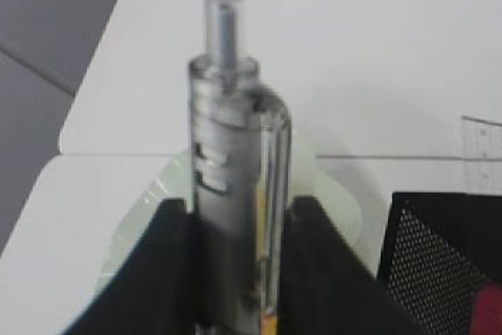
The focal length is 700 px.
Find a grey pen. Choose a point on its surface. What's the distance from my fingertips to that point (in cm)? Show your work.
Where the fingertips would meet: at (234, 219), depth ≈ 12.1 cm
Grey pen: at (240, 120), depth ≈ 10.1 cm
Ahead = object depth - fingertip depth = 10.1 - 12.1 = -2.0 cm
Right of the fingertips ≈ 0.1 cm
Down from the fingertips ≈ -1.8 cm
Distance = sqrt(ahead^2 + right^2 + down^2) = sqrt((-2.0)^2 + 0.1^2 + (-1.8)^2) = 2.7 cm
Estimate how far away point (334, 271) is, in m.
0.090
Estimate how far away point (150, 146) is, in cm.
64.8
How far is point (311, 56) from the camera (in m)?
0.557
